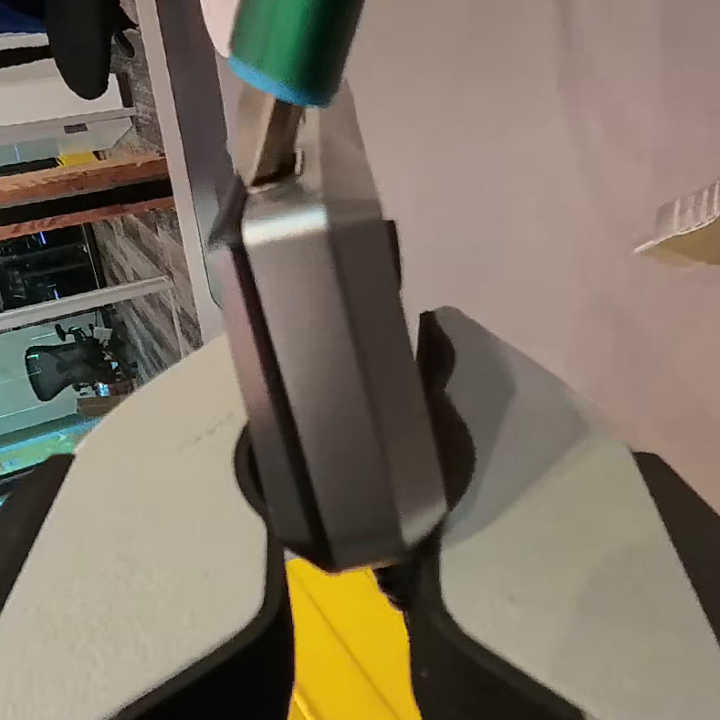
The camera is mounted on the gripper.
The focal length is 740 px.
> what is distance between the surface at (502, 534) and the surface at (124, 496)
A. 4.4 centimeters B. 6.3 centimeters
A.
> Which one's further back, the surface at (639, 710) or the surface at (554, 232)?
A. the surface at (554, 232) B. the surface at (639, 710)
A.
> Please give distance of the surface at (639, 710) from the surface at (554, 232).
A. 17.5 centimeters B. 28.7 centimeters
A.
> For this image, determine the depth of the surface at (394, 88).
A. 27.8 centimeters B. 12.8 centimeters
A.
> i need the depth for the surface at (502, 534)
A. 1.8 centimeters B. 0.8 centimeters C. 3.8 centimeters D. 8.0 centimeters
D.
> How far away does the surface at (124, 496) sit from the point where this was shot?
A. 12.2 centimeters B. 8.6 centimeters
B.
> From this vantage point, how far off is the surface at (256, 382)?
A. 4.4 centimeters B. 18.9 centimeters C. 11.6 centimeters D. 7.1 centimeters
D.
